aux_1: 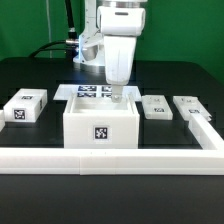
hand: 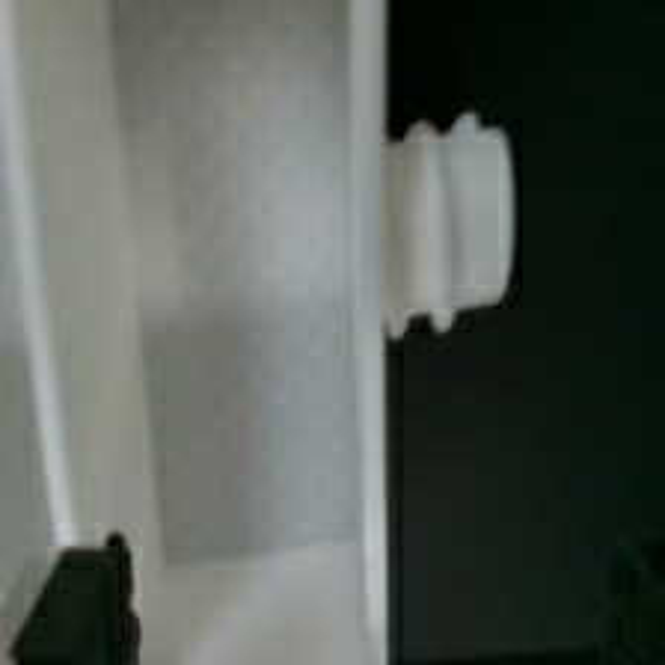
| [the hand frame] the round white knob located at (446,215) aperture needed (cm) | 2.7 |
